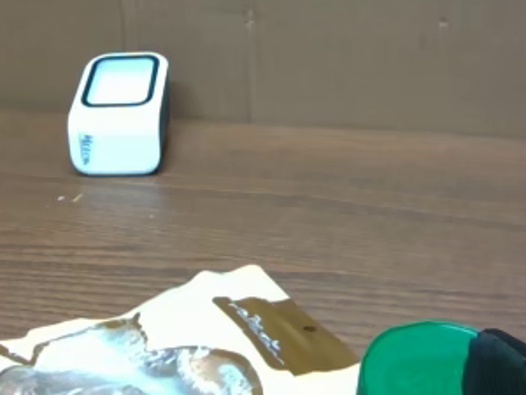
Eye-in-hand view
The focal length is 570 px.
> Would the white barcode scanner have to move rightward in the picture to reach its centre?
Yes
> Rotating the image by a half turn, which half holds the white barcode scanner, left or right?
Right
